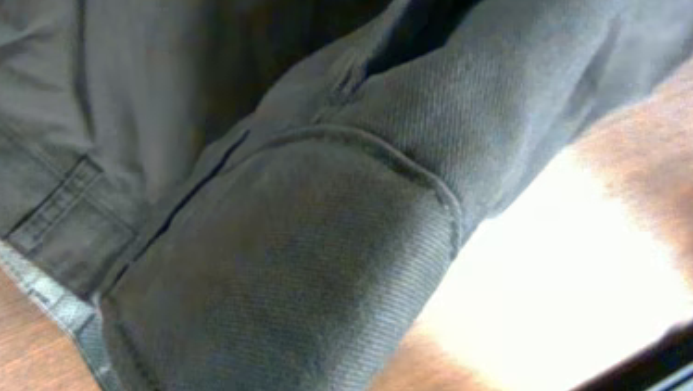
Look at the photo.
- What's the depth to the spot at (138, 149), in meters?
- 0.255 meters
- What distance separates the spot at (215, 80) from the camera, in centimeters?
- 26.2 centimeters
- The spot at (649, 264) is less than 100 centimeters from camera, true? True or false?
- True
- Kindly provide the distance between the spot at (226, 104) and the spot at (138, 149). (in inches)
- 1.7 inches
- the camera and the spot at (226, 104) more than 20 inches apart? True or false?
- False
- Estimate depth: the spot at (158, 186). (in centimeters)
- 26.2 centimeters
